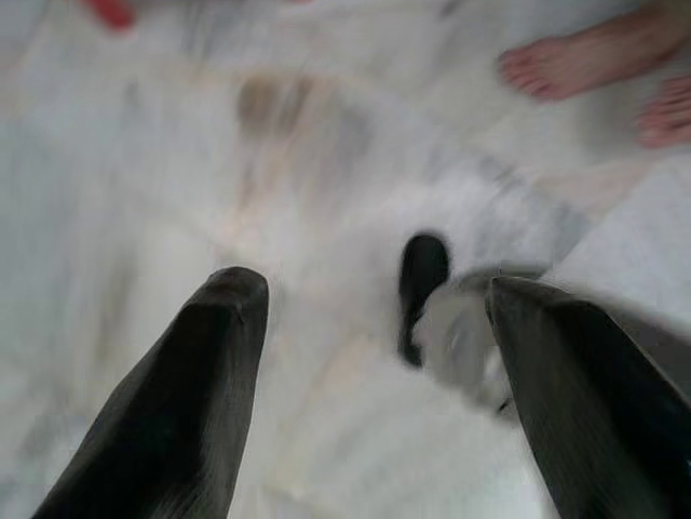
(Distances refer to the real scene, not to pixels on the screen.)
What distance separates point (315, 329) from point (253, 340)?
575mm

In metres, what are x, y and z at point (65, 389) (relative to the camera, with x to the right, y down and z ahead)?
(-0.448, 0.206, 0.682)

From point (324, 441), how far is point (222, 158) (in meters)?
0.455

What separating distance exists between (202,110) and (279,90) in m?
0.119

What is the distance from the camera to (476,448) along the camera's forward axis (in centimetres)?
65.5

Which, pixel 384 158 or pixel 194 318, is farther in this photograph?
pixel 384 158

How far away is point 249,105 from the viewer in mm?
648

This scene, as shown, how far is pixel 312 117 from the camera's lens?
64.8 cm

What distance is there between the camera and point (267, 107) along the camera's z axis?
0.648m

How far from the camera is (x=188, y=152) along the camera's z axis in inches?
25.73

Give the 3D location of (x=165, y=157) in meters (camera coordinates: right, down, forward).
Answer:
(-0.277, -0.154, 0.655)

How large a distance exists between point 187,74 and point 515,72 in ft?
1.569

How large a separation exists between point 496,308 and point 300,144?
0.596 metres

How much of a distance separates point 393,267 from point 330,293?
101mm

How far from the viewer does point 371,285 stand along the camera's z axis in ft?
2.121

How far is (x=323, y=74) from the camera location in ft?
2.100

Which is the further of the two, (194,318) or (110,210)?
(110,210)

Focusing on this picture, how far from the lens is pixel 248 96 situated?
2.121 feet

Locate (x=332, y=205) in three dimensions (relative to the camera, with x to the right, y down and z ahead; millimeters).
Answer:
(-25, -80, 654)

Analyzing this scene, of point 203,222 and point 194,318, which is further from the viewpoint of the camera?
point 203,222

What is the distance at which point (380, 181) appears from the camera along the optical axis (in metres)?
0.638
